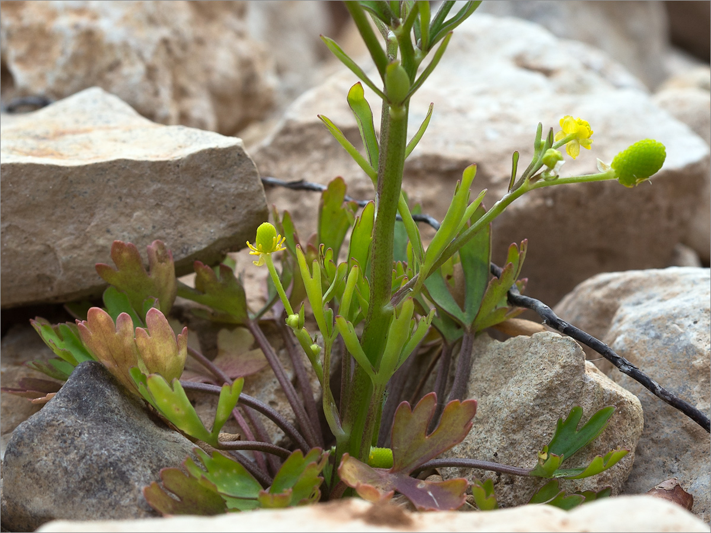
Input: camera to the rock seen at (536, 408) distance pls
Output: 6.7 inches
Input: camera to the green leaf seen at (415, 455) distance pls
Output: 6.0 inches
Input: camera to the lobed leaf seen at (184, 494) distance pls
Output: 5.8 inches
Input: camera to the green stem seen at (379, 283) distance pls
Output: 6.2 inches
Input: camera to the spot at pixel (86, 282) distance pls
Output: 7.8 inches
